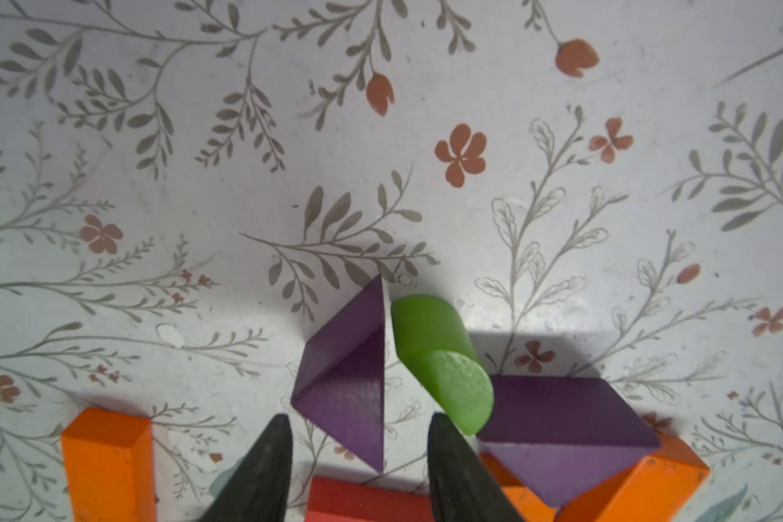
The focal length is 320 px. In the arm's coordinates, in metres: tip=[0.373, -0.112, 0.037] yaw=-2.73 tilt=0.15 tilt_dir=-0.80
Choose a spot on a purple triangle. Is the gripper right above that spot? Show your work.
Purple triangle: pixel (350, 385)
Going straight down, the gripper lands at: (366, 415)
Error right in the picture ≈ -0.005 m
Error up in the picture ≈ 0.010 m
Picture right, in the arm's axes = (cos(yaw), sin(yaw)) = (cos(-2.73), sin(-2.73)) = (-0.916, -0.400)
Picture up, in the arm's axes = (-sin(yaw), cos(yaw)) = (0.400, -0.916)
Move = error right × picture right + error up × picture up = -0.005 × (-0.916, -0.400) + 0.010 × (0.400, -0.916) = (0.009, -0.007) m
Target = tip + move = (0.373, -0.112) + (0.009, -0.007) = (0.382, -0.119) m
Distance to move = √(0.009² + (-0.007)²) = 0.011 m
Lined up (within 0.02 m)? 0.011 < 0.02, so yes
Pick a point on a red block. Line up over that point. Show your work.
Red block: pixel (364, 505)
Going straight down, the gripper lands at: (366, 415)
Error right in the picture ≈ -0.001 m
Error up in the picture ≈ -0.067 m
Picture right, in the arm's axes = (cos(yaw), sin(yaw)) = (cos(-2.73), sin(-2.73)) = (-0.916, -0.400)
Picture up, in the arm's axes = (-sin(yaw), cos(yaw)) = (0.400, -0.916)
Move = error right × picture right + error up × picture up = -0.001 × (-0.916, -0.400) + (-0.067) × (0.400, -0.916) = (-0.026, 0.062) m
Target = tip + move = (0.373, -0.112) + (-0.026, 0.062) = (0.347, -0.050) m
Distance to move = √((-0.026)² + 0.062²) = 0.067 m
Lined up before moving (within 0.02 m)? 0.067 ≥ 0.02, so no
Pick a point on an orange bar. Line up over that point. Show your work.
Orange bar: pixel (106, 472)
Going straight down, the gripper lands at: (366, 415)
Error right in the picture ≈ -0.106 m
Error up in the picture ≈ -0.045 m
Picture right, in the arm's axes = (cos(yaw), sin(yaw)) = (cos(-2.73), sin(-2.73)) = (-0.916, -0.400)
Picture up, in the arm's axes = (-sin(yaw), cos(yaw)) = (0.400, -0.916)
Move = error right × picture right + error up × picture up = -0.106 × (-0.916, -0.400) + (-0.045) × (0.400, -0.916) = (0.079, 0.084) m
Target = tip + move = (0.373, -0.112) + (0.079, 0.084) = (0.452, -0.028) m
Distance to move = √(0.079² + 0.084²) = 0.115 m
Lined up before moving (within 0.02 m)? 0.115 ≥ 0.02, so no
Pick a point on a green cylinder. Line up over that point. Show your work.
Green cylinder: pixel (441, 357)
Going straight down, the gripper lands at: (366, 415)
Error right in the picture ≈ 0.022 m
Error up in the picture ≈ 0.019 m
Picture right, in the arm's axes = (cos(yaw), sin(yaw)) = (cos(-2.73), sin(-2.73)) = (-0.916, -0.400)
Picture up, in the arm's axes = (-sin(yaw), cos(yaw)) = (0.400, -0.916)
Move = error right × picture right + error up × picture up = 0.022 × (-0.916, -0.400) + 0.019 × (0.400, -0.916) = (-0.013, -0.026) m
Target = tip + move = (0.373, -0.112) + (-0.013, -0.026) = (0.360, -0.138) m
Distance to move = √((-0.013)² + (-0.026)²) = 0.029 m
Lined up before moving (within 0.02 m)? 0.029 ≥ 0.02, so no
